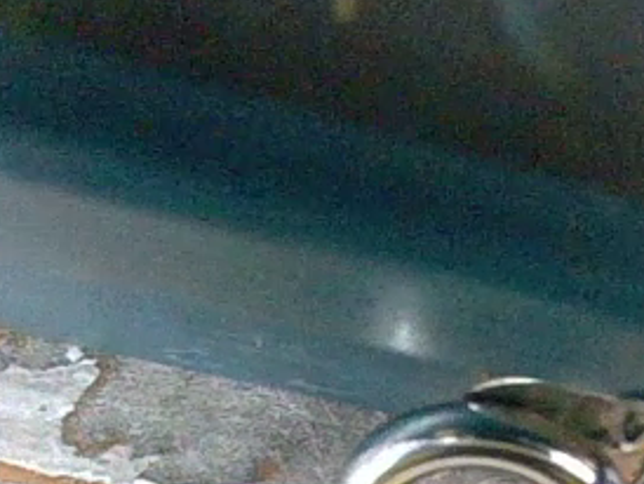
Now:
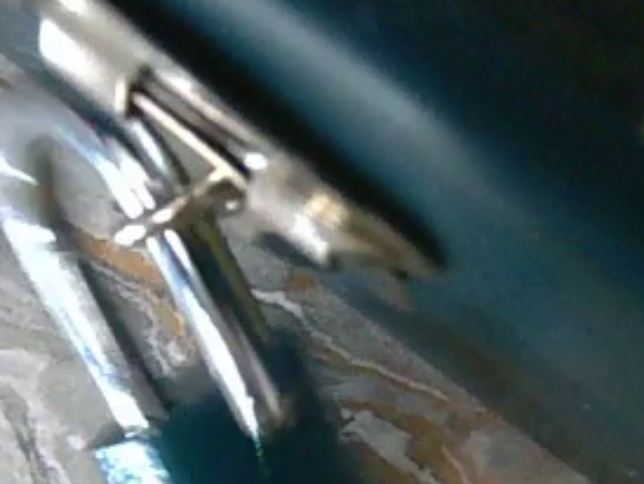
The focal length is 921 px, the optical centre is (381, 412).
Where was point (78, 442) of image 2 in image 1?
out of view
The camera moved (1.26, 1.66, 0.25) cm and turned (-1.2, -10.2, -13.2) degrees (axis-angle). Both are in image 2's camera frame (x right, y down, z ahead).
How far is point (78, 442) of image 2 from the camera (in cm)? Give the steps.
Same point in image 1: out of view, so can't triangulate
Estimated depth ≈ 9.5 cm
